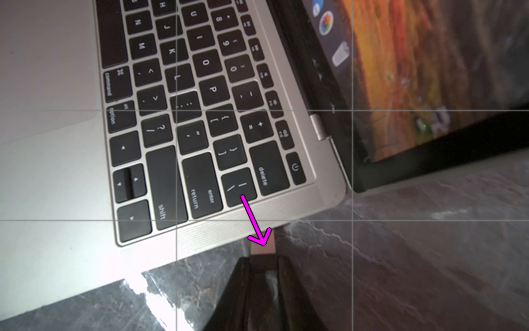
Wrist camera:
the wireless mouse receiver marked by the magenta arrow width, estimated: 0.5 inches
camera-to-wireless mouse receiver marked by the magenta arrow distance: 3.7 inches
